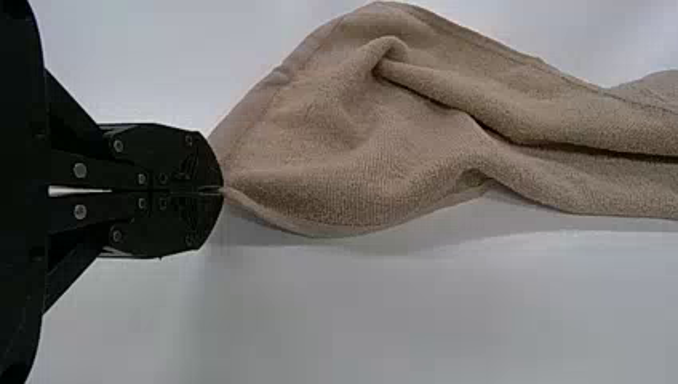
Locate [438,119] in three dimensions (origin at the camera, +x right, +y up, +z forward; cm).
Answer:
(7.8, 5.6, 27.1)

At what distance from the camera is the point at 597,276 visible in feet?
0.716

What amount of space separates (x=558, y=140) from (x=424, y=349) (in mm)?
183

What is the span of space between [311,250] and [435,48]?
0.235 m

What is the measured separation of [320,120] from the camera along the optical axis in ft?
0.848

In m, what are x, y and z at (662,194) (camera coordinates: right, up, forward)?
(0.226, -0.003, 0.239)

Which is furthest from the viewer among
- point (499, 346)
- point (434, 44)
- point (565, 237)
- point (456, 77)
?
point (434, 44)

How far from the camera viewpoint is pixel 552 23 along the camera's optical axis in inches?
17.05

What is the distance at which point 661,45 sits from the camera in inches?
16.13

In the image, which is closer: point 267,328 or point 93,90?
point 267,328

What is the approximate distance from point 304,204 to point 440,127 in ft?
0.400

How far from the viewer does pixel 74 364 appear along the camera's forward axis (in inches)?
7.60

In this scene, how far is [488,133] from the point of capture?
261mm

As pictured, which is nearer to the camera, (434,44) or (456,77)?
(456,77)

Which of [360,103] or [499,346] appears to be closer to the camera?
[499,346]

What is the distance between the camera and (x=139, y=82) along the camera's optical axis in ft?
1.004

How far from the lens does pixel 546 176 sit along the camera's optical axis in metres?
0.233

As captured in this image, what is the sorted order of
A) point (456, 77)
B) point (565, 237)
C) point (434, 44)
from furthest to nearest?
1. point (434, 44)
2. point (456, 77)
3. point (565, 237)

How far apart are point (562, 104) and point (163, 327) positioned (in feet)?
1.061

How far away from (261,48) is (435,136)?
0.208 meters

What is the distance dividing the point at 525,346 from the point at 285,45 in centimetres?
33.4

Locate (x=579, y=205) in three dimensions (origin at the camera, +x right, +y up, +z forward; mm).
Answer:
(165, -10, 235)

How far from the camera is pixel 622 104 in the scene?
257 millimetres
